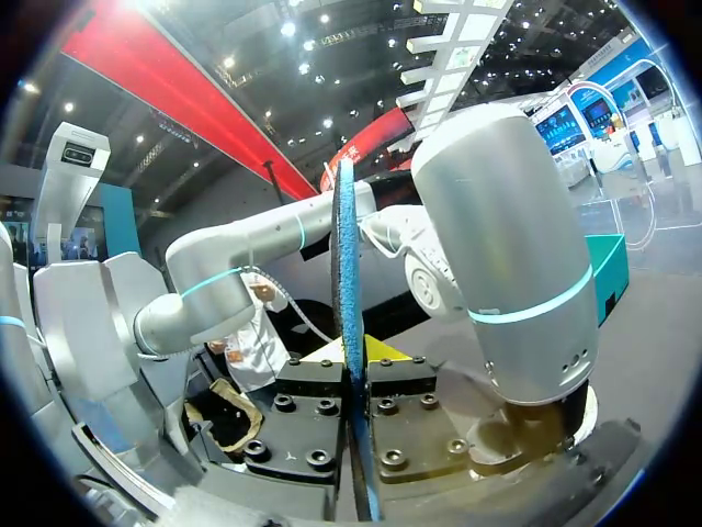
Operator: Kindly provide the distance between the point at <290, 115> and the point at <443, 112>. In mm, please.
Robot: 4725 millimeters.
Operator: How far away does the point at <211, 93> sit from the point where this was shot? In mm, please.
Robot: 3426 millimeters.
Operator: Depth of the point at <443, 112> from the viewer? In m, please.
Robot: 6.133 meters.
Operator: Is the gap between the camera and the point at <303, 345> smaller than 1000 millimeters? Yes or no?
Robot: No.
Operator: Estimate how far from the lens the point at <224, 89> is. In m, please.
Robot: 3.654 meters.
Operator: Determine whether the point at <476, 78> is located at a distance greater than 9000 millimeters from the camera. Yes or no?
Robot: No.
